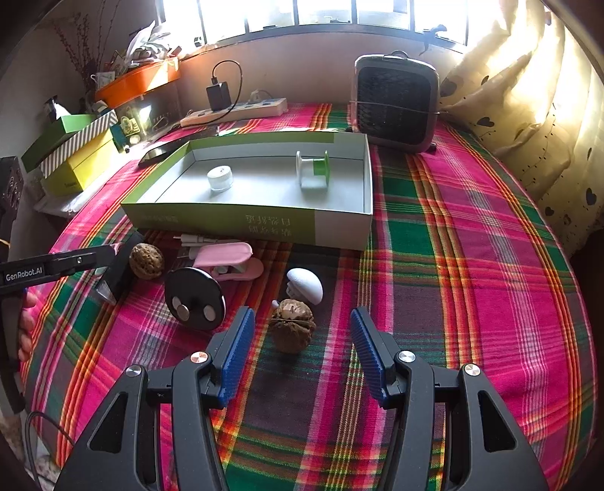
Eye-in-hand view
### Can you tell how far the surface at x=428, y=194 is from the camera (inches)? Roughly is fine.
8 inches

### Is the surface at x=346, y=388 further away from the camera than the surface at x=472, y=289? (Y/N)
N

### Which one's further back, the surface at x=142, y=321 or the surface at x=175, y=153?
the surface at x=175, y=153

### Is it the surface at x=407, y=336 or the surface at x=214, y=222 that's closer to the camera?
the surface at x=407, y=336

